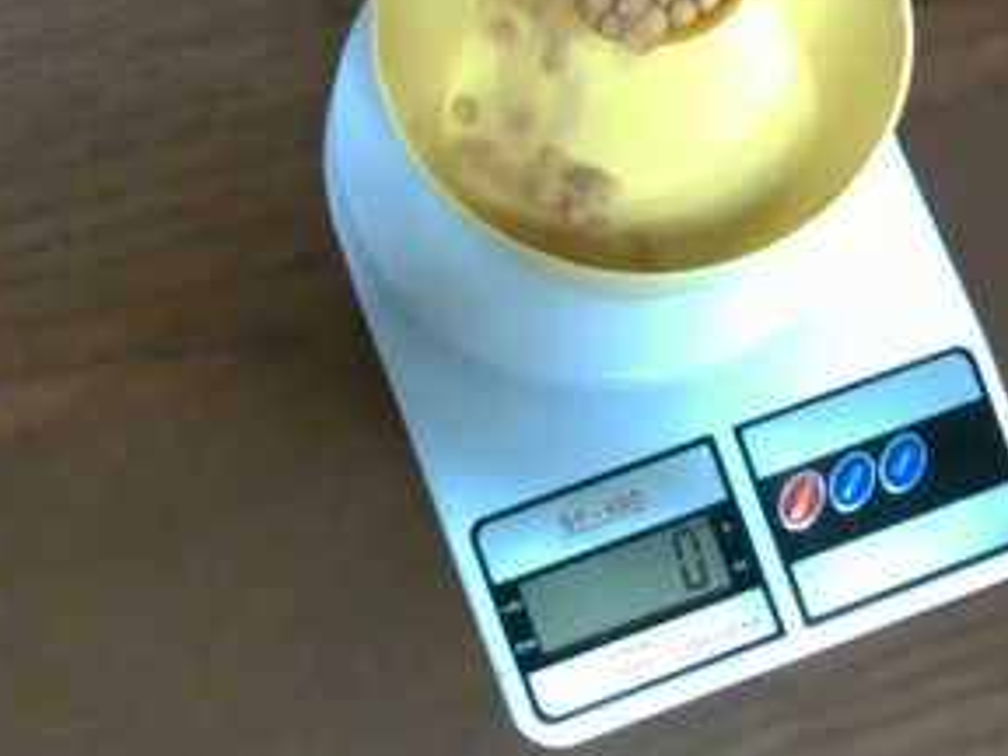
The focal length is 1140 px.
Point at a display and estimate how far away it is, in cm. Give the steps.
Location: (638, 579)
Edges: (533, 619), (719, 549)
Size in the image = sqrt((719 - 533)^2 + (619 - 549)^2) = 199 px
Physical size: about 5.1 cm
Depth = focal length * physical size / size in the image = 1140 * 5.1 / 199 = 29.2 cm
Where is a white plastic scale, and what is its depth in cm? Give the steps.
Location: (726, 460)
Edges: (401, 404), (925, 208)
Size in the image = sqrt((925 - 401)^2 + (404 - 208)^2) = 559 px
Physical size: about 15.0 cm
Depth = focal length * physical size / size in the image = 1140 * 15.0 / 559 = 30.6 cm
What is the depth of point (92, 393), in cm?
31.7
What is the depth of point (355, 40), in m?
0.28
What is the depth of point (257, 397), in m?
0.32
